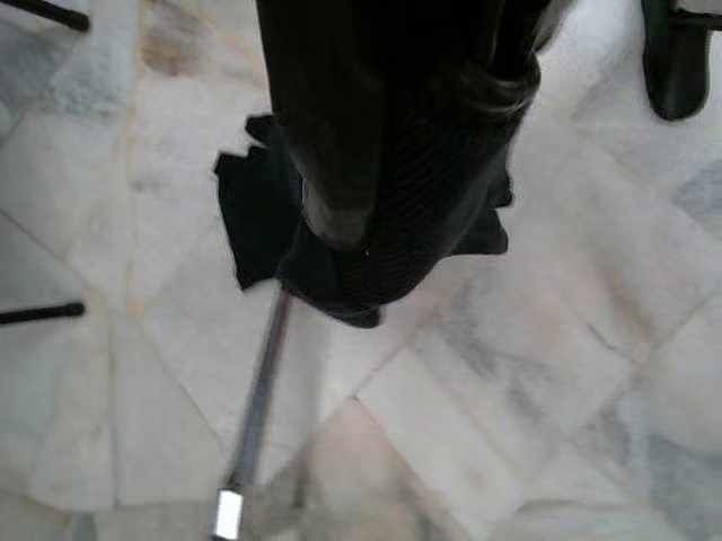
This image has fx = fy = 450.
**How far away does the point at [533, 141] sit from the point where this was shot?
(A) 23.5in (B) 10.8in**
(A) 23.5in

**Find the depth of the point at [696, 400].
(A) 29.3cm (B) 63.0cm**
(B) 63.0cm

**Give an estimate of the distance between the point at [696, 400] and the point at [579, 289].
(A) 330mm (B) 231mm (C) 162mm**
(B) 231mm

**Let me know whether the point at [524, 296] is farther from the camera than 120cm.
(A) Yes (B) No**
(B) No

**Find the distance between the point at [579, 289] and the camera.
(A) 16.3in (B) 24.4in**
(B) 24.4in

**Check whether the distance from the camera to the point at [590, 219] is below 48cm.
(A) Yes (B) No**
(B) No

